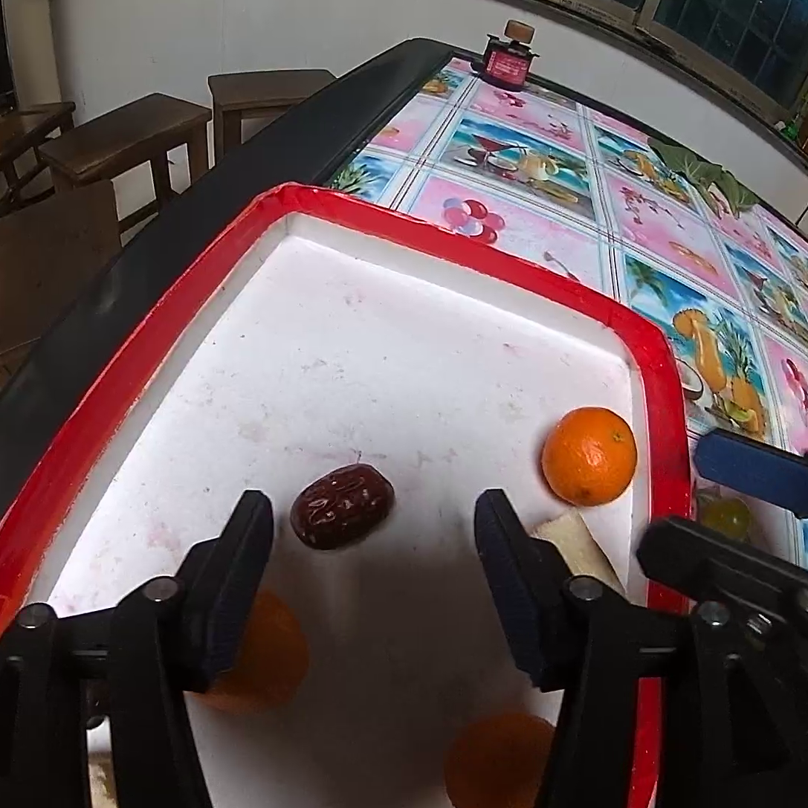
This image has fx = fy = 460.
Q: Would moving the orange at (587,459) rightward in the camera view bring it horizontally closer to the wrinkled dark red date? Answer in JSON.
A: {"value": "no"}
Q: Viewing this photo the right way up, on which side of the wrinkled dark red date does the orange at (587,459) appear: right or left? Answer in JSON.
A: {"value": "right"}
